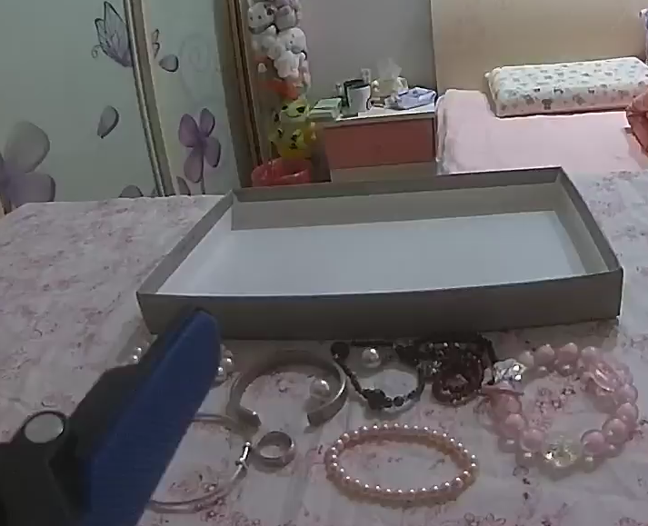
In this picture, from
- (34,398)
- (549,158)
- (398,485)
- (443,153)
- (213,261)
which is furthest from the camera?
(443,153)

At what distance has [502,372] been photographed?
0.301 m

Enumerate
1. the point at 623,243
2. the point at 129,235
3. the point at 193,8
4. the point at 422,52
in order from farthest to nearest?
1. the point at 422,52
2. the point at 193,8
3. the point at 129,235
4. the point at 623,243

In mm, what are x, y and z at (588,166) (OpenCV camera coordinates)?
(697, -244, 1346)

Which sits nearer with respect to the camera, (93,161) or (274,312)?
(274,312)

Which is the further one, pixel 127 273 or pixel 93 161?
pixel 93 161

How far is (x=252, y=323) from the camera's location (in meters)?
0.370

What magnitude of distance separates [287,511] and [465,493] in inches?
3.20

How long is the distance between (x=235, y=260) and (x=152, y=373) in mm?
403

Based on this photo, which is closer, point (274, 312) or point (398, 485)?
point (398, 485)

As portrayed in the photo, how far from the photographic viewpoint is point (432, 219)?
0.506 meters

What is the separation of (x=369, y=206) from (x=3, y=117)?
101.8cm

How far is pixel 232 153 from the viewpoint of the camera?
2.364 m

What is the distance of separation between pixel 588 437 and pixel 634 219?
26.7cm

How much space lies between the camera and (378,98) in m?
2.223

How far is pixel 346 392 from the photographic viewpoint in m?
0.312

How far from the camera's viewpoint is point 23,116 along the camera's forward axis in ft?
3.869

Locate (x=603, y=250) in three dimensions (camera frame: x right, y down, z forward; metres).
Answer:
(0.189, -0.004, 0.350)

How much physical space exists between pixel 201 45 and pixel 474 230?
74.33 inches

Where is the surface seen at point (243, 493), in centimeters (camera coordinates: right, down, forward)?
(-4.4, 11.4, 25.8)

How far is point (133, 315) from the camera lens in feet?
1.411

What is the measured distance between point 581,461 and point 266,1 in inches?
87.90

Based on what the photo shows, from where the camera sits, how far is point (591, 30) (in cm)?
199.5
